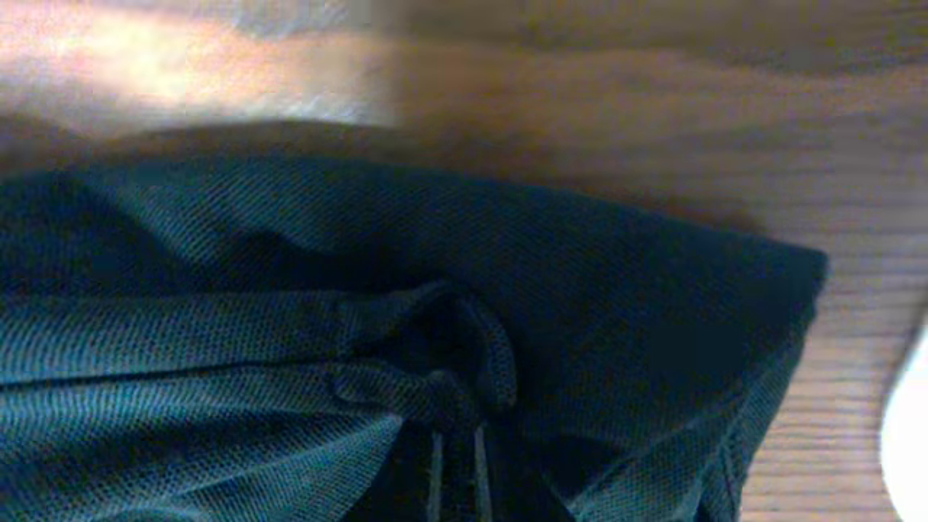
Query: left/right + up/down from the gripper axis to the cloth near column 324, row 340
A. 2.6 cm right, then 2.0 cm up
B. 2.6 cm left, then 2.0 cm up
Result: B
